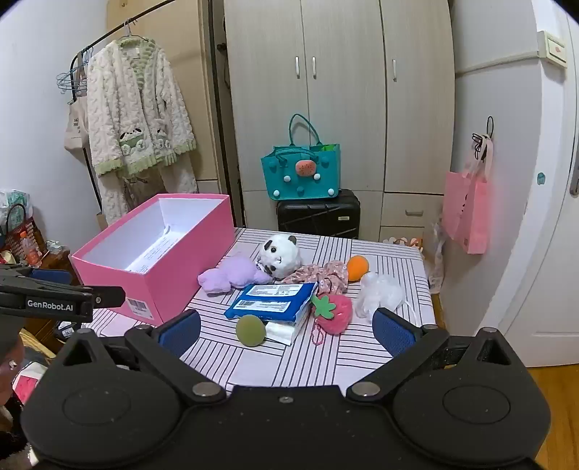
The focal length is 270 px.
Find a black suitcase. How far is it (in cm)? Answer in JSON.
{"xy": [318, 213], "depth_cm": 108.4}
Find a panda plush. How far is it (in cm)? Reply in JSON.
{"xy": [280, 257], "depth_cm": 44.2}
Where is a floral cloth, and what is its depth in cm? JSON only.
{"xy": [318, 273], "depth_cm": 43.4}
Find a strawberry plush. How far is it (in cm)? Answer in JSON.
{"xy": [333, 313], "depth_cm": 35.6}
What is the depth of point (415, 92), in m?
0.940
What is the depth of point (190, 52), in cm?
104.4
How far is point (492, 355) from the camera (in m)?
0.070
